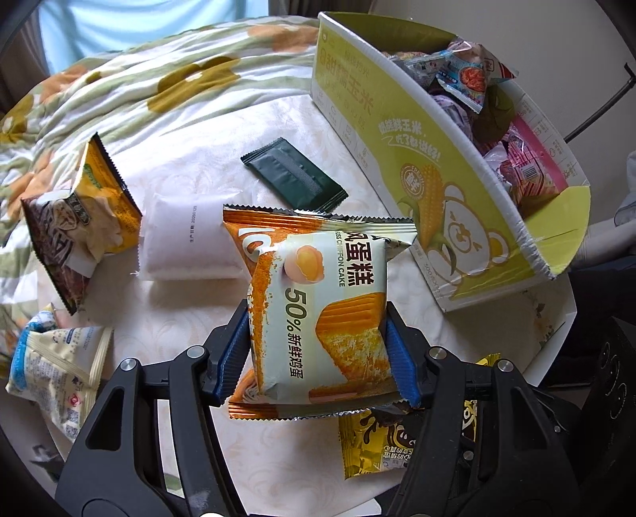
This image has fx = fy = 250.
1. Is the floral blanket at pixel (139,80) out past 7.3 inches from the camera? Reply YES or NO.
YES
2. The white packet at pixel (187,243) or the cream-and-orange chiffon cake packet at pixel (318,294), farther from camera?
The white packet
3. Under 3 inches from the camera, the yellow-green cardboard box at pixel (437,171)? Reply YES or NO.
NO
